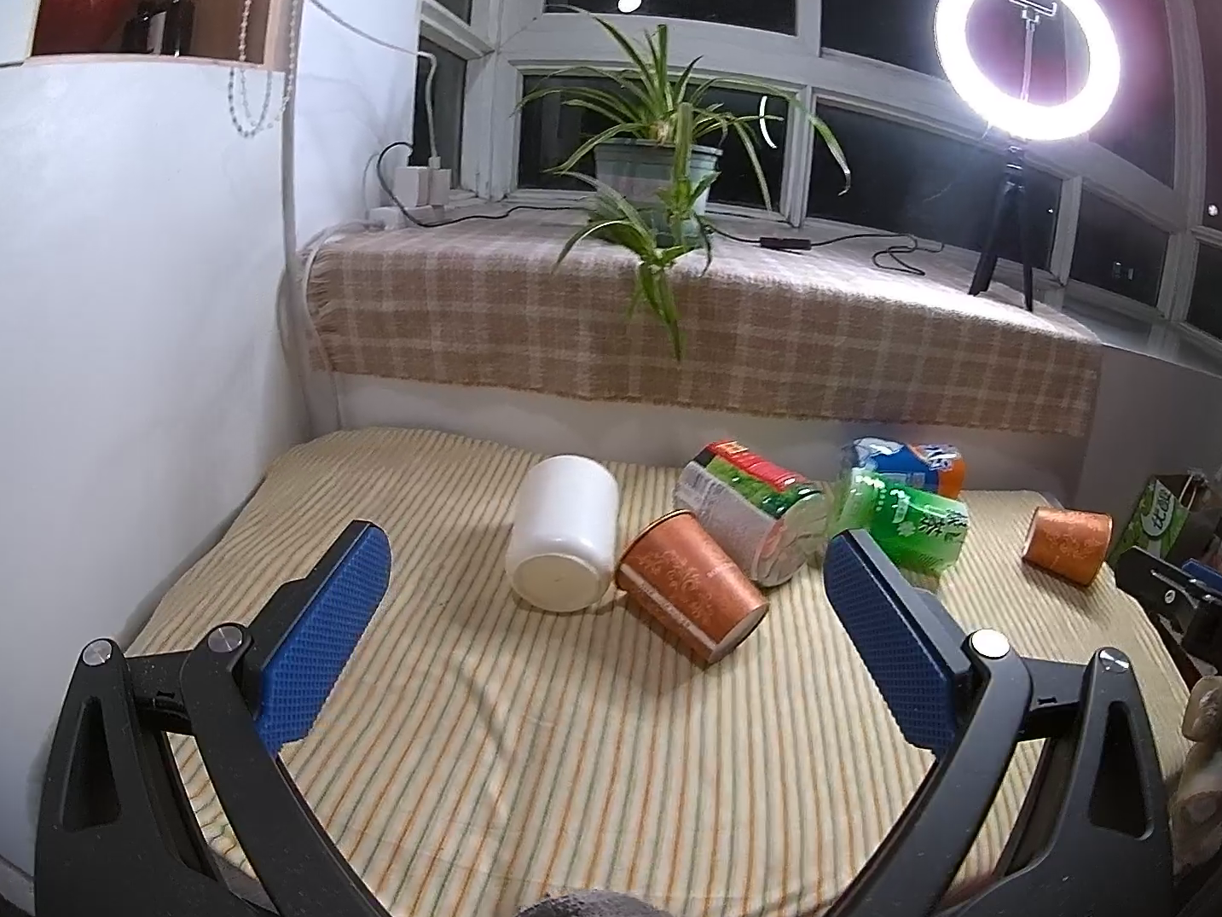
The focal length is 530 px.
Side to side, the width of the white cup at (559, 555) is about 7.1cm.
